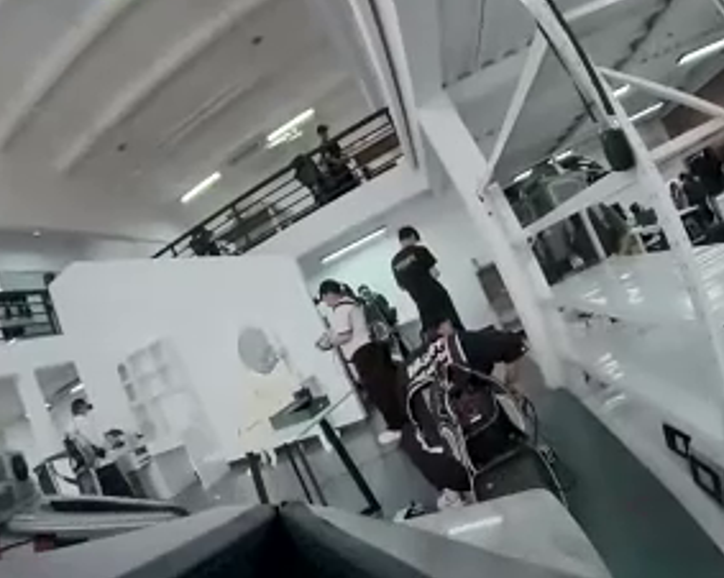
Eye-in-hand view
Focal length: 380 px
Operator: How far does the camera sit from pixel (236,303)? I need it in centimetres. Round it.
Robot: It's about 415 centimetres away.
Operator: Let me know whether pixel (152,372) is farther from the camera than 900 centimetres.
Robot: No.
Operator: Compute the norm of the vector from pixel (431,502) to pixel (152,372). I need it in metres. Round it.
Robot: Straight line: 3.74 metres.
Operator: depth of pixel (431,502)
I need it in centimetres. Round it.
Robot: Looks like 205 centimetres.
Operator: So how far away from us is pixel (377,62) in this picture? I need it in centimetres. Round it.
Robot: Approximately 260 centimetres.
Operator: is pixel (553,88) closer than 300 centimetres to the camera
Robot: Yes.
